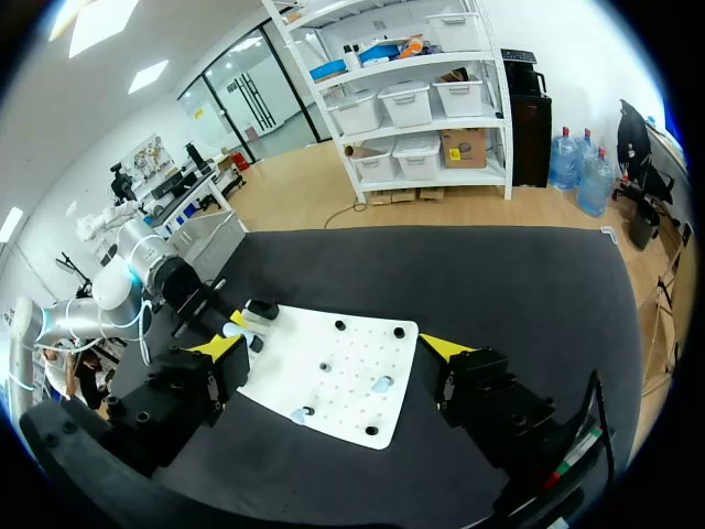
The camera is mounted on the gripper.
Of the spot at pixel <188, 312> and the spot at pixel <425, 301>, the spot at pixel <188, 312> is higher.
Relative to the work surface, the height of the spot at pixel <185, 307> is 10.1 cm.
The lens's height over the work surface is 27.1 cm.
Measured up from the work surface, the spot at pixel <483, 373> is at 19.1 cm.
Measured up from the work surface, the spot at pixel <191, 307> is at 9.4 cm.
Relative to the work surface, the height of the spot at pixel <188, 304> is 10.0 cm.
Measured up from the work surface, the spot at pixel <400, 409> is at 0.0 cm.
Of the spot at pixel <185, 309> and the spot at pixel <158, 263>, the spot at pixel <185, 309> is lower.
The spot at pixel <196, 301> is 9.1 cm above the work surface.
